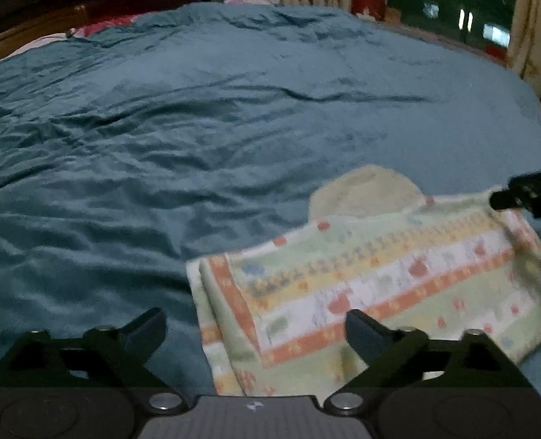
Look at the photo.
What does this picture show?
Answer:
It shows a patterned piece of fabric lying on a wrinkled dark teal cloth, with black gripper fingers in the foreground.
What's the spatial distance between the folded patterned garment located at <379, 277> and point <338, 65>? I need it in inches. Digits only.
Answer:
26
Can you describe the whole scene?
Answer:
A pale green cloth with orange bands and a small printed pattern lies on a wrinkled dark teal fabric, with a plain beige rounded shape just behind it. Black gripper fingers reach in along the bottom, and another dark piece of equipment is at the right edge. A few colourful items are partly visible at the top of the picture.
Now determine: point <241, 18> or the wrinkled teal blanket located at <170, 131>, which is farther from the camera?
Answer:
point <241, 18>
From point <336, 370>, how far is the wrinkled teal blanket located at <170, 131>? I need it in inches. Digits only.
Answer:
15
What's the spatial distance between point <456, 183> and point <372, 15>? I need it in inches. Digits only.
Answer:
93
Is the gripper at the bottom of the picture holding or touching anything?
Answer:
Its fingers are apart with nothing clearly gripped, though one of them is over the patterned cloth.
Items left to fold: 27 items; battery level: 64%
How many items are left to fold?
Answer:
27 items
